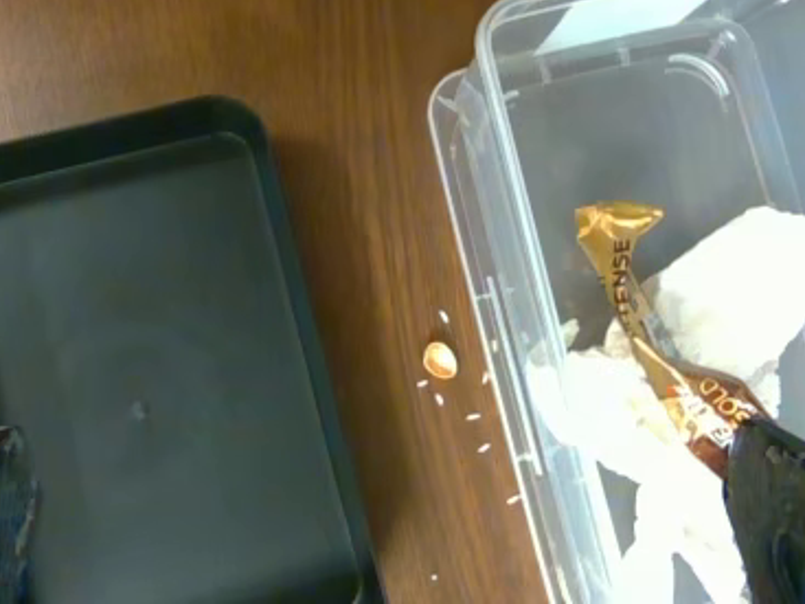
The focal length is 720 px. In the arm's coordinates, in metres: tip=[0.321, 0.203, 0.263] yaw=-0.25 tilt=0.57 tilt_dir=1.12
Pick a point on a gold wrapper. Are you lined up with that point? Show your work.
Gold wrapper: pixel (705, 396)
Spot straight below the gripper: (318, 333)
Gap right in the picture: about 0.181 m
Gap up in the picture: about -0.027 m
Picture right, in the arm's axes = (cos(yaw), sin(yaw)) = (cos(-0.25), sin(-0.25)) = (0.969, -0.247)
Picture up, in the arm's axes = (-sin(yaw), cos(yaw)) = (0.247, 0.969)
Move = gap right * picture right + gap up * picture up = 0.181 * (0.969, -0.247) + (-0.027) * (0.247, 0.969) = (0.169, -0.071) m
New position = tip + move = (0.321, 0.203) + (0.169, -0.071) = (0.490, 0.132) m
Length of the move = sqrt(0.169^2 + (-0.071)^2) = 0.183 m
Lined up (within 0.02 m)? 0.183 >= 0.02, so no
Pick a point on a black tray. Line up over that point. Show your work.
Black tray: pixel (75, 260)
Spot straight below the gripper: (318, 333)
Gap right in the picture: about -0.121 m
Gap up in the picture: about 0.034 m
Picture right, in the arm's axes = (cos(yaw), sin(yaw)) = (cos(-0.25), sin(-0.25)) = (0.969, -0.247)
Picture up, in the arm's axes = (-sin(yaw), cos(yaw)) = (0.247, 0.969)
Move = gap right * picture right + gap up * picture up = -0.121 * (0.969, -0.247) + 0.034 * (0.247, 0.969) = (-0.109, 0.063) m
New position = tip + move = (0.321, 0.203) + (-0.109, 0.063) = (0.212, 0.266) m
Length of the move = sqrt((-0.109)^2 + 0.063^2) = 0.126 m
Already lined up (within 0.02 m)? 0.126 >= 0.02, so no
